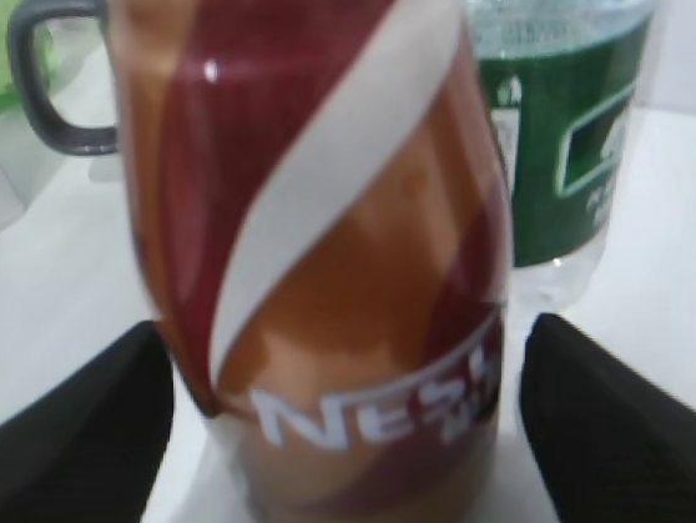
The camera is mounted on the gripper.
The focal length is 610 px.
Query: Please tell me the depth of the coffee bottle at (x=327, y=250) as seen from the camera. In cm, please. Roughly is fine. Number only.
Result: 7
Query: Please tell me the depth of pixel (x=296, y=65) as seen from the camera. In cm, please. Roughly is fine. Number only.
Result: 7
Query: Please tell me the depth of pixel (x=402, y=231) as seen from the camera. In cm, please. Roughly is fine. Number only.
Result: 7
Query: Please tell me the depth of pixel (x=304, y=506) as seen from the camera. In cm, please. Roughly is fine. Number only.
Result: 10
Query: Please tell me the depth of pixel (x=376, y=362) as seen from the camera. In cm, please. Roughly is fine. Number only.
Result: 8
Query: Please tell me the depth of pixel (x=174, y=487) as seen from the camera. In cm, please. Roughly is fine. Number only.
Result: 15
